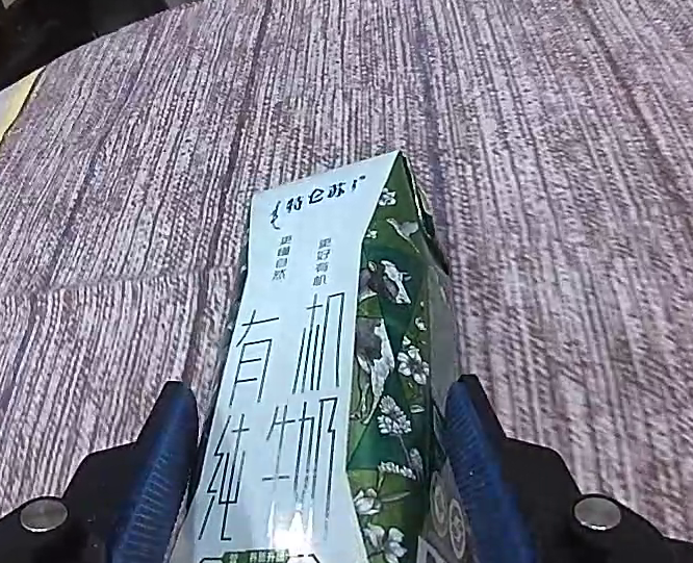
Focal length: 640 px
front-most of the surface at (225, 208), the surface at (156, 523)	The surface at (156, 523).
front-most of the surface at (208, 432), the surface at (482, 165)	The surface at (208, 432).
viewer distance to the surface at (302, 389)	11.2 centimetres.
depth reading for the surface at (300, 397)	11.2 centimetres.
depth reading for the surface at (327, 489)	9.6 centimetres.
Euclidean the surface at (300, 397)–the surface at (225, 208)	14.5 centimetres.
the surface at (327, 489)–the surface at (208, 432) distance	2.9 centimetres.
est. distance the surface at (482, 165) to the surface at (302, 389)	14.1 centimetres.
